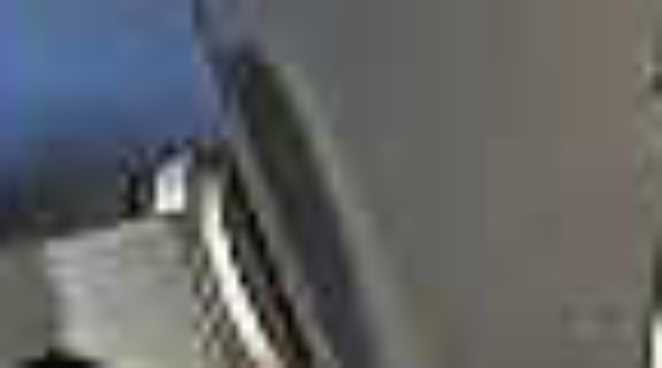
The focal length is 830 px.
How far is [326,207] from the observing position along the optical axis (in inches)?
15.13

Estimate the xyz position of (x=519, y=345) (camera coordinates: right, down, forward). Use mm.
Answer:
(78, 67, 368)

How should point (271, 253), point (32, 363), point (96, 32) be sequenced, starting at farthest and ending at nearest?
point (96, 32), point (271, 253), point (32, 363)

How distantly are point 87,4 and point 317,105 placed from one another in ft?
0.613

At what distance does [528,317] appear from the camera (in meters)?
0.369

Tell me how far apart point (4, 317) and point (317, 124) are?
0.634 ft

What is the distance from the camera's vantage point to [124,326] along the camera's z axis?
0.284 meters

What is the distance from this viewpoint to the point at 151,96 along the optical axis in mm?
471

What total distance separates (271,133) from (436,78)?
0.080 metres

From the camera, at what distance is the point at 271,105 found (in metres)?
0.396

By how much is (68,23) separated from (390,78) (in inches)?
8.73

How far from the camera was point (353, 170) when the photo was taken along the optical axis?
0.387 meters

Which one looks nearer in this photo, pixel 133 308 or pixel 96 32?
pixel 133 308

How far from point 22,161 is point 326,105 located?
21.4cm

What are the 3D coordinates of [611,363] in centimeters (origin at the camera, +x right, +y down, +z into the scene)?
(11.2, 7.2, 36.1)

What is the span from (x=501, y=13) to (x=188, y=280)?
185mm

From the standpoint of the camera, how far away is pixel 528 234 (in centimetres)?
37.4

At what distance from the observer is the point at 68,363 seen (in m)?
0.276

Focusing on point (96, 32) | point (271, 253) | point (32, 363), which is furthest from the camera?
point (96, 32)

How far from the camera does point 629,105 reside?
0.368m

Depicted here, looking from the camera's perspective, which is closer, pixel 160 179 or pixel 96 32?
pixel 160 179

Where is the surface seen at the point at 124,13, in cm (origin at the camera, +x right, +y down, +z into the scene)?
(-12.4, -10.2, 48.4)

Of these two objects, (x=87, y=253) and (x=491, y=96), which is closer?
(x=87, y=253)
